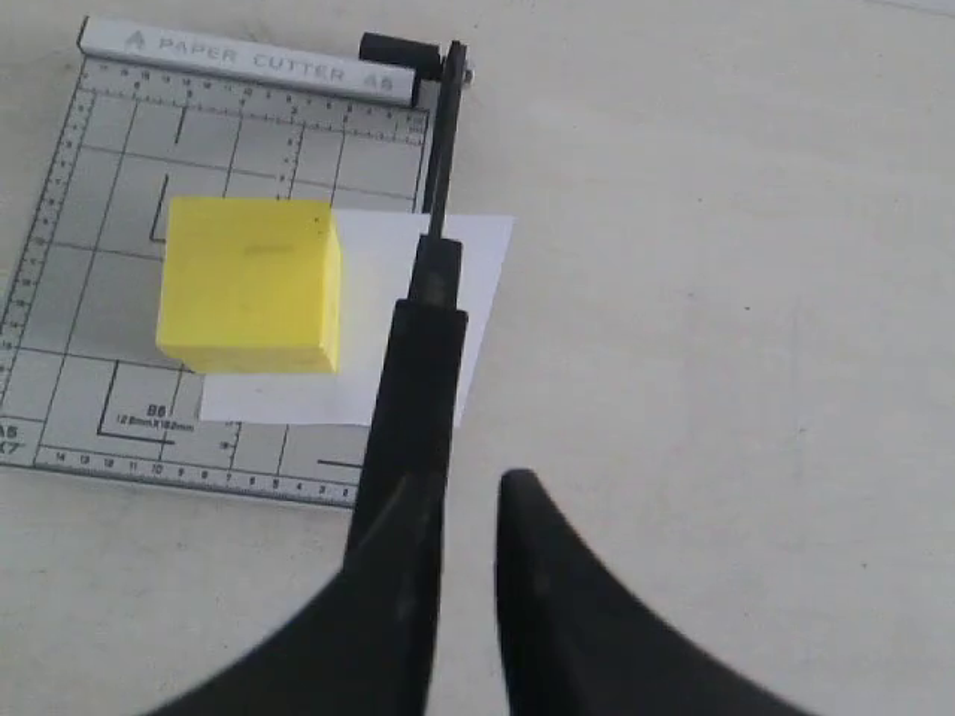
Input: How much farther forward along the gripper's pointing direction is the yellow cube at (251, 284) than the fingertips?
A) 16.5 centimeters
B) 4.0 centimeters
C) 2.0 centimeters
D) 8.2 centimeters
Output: A
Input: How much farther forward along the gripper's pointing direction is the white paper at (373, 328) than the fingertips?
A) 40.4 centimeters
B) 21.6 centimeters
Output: B
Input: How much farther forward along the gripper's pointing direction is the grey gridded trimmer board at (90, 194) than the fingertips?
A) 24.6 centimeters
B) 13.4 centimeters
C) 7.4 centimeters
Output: A
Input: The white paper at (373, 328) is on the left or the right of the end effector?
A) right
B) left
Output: B
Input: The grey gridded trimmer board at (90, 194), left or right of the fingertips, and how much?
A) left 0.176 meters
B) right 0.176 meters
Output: A
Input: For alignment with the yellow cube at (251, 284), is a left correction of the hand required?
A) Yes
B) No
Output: A
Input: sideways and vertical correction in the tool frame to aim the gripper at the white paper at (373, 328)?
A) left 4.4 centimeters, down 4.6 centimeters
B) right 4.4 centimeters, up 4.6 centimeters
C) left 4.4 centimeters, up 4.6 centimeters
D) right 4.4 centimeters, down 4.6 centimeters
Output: A
